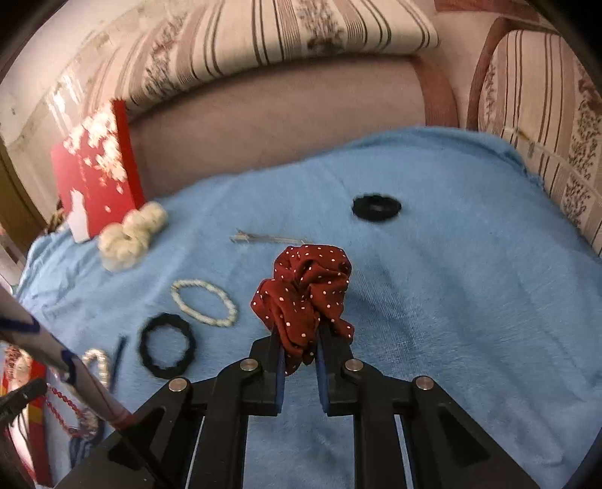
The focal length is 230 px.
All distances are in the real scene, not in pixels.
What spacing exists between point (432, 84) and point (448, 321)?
42.7cm

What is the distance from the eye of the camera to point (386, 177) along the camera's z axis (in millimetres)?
267

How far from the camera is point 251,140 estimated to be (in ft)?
1.177

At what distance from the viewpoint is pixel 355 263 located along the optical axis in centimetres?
18.7

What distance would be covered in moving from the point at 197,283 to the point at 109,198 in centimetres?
29.5

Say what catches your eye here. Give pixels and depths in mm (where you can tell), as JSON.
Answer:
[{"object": "dark red polka-dot scrunchie", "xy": [304, 289], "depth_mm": 114}, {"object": "black scrunchie", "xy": [165, 344], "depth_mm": 168}, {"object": "silver pin", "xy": [263, 237], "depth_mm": 233}, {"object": "pearl bracelet", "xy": [205, 302]}]

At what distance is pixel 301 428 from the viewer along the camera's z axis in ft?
0.383

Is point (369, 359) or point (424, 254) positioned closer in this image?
point (369, 359)

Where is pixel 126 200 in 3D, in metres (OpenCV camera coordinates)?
(-0.297, -0.102, 0.311)

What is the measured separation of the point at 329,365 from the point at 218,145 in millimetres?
403

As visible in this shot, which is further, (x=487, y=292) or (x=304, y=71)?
(x=304, y=71)

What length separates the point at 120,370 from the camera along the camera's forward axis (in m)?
0.155

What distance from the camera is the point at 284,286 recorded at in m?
0.114

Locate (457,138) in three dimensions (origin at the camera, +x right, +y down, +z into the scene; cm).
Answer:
(27.4, -20.7, 28.3)

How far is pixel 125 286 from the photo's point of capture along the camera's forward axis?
228mm

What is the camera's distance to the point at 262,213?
0.265 m

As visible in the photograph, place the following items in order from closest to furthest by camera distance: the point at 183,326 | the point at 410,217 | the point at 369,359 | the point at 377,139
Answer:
1. the point at 369,359
2. the point at 183,326
3. the point at 410,217
4. the point at 377,139

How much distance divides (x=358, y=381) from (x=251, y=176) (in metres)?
0.340
